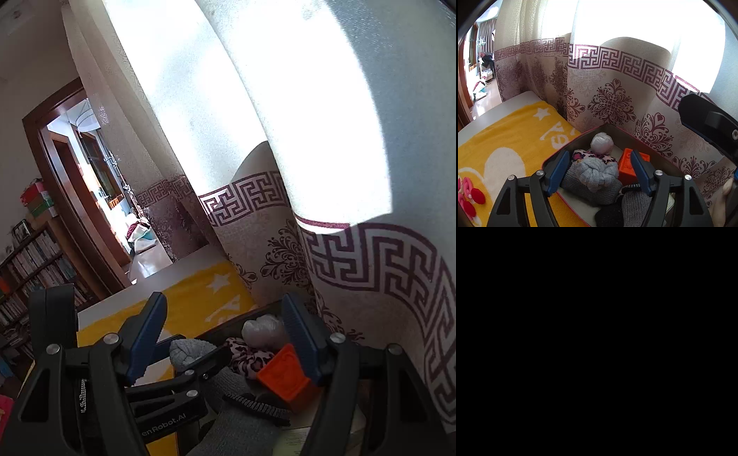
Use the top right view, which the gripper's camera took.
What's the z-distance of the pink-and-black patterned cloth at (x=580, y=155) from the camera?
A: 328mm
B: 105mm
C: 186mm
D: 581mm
C

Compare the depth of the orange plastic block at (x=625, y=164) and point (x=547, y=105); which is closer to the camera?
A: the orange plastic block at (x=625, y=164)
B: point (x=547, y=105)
A

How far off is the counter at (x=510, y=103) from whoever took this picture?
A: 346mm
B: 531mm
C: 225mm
A

